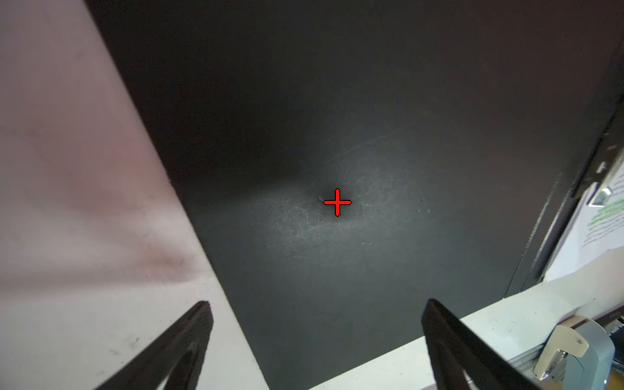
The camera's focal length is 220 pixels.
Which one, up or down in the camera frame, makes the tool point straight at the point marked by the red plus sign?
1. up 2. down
1
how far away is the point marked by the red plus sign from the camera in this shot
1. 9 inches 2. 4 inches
2
